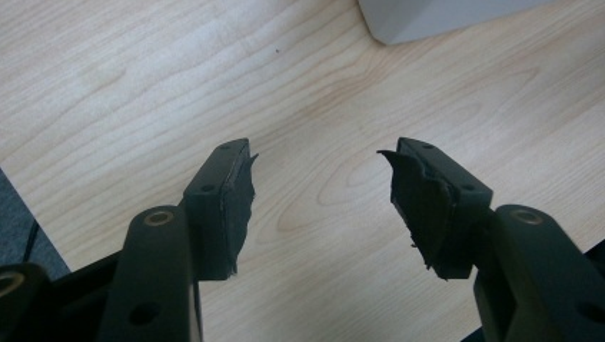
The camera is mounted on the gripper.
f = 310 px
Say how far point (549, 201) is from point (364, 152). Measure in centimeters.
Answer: 13.7 centimeters
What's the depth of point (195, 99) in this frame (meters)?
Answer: 0.190 meters
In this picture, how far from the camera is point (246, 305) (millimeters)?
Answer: 195 millimeters
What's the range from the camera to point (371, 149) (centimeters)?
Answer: 20.2 centimeters
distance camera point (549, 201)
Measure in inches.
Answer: 8.5 inches
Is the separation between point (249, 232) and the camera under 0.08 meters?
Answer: No
